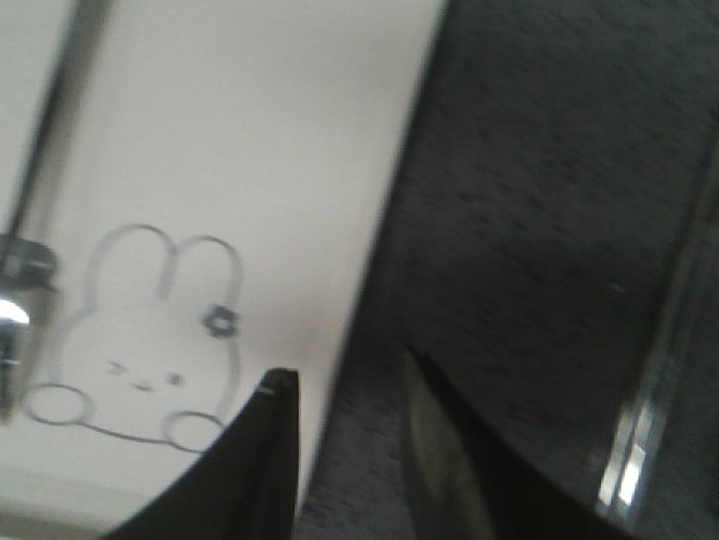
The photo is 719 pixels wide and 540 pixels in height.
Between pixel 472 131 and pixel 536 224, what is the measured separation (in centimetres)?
3.8

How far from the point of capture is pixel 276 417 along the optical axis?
9.3 centimetres

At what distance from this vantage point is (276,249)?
203 mm

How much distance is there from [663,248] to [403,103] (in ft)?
0.324

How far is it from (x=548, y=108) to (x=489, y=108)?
1.9 centimetres

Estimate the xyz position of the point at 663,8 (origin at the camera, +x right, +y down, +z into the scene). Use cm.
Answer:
(10.0, -8.7, 20.5)

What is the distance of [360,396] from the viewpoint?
0.685 feet

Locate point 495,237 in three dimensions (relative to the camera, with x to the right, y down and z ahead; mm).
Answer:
(45, -11, 207)

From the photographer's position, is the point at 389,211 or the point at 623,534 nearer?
the point at 623,534

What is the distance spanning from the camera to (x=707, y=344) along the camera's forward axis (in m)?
0.212

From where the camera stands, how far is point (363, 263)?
204 millimetres

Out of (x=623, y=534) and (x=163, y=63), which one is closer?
(x=623, y=534)

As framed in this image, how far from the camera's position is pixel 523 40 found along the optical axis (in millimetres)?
204

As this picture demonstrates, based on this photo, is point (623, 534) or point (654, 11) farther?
point (654, 11)

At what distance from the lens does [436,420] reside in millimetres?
92

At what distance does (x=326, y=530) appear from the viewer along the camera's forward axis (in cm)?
21.2

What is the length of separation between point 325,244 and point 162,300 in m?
0.057

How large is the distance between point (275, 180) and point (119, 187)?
0.051 m

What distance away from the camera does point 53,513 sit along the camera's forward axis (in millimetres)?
205

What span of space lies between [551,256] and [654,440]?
2.76 inches

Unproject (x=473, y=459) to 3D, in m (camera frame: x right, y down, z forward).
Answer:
(0.015, 0.024, 0.082)
